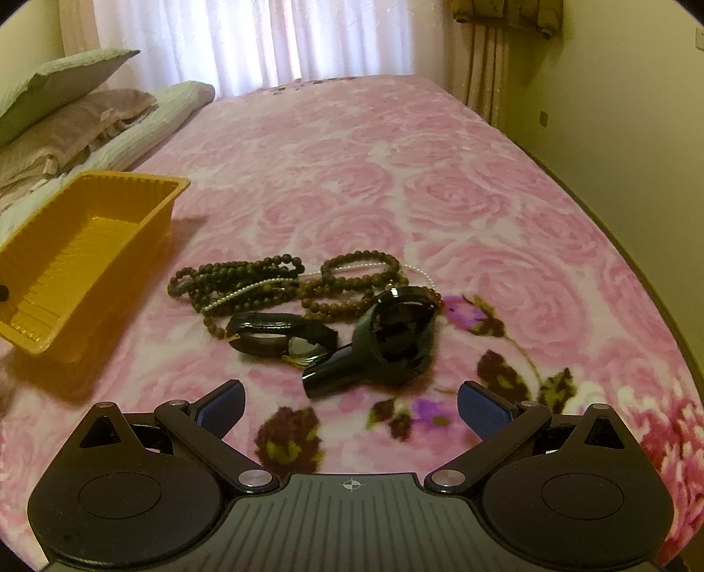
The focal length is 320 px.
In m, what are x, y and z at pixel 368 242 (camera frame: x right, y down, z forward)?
(0.016, -0.056, 0.297)

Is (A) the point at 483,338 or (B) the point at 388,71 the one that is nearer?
(A) the point at 483,338

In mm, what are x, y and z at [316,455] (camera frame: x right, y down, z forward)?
(-19, 83, 166)

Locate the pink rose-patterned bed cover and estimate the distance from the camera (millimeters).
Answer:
(396, 185), 371 millimeters

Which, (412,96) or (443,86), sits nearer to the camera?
(412,96)

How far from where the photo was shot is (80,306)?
205mm

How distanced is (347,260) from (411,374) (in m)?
0.129

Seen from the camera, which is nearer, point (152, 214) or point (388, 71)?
point (152, 214)

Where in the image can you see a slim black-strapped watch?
(281, 336)

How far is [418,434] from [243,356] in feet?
0.420

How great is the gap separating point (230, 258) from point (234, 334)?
126 mm

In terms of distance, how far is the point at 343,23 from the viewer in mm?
1236

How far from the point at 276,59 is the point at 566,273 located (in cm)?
178.5

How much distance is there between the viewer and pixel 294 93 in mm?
929

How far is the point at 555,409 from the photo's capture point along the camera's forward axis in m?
0.166

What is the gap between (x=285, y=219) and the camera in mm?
342

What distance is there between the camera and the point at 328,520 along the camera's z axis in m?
0.047

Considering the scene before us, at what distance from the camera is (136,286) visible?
0.286 metres

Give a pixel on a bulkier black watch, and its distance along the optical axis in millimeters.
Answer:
(387, 334), 190 millimeters

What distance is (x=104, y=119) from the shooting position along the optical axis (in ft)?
1.716

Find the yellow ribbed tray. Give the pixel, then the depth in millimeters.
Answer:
[101, 237], 319 millimeters
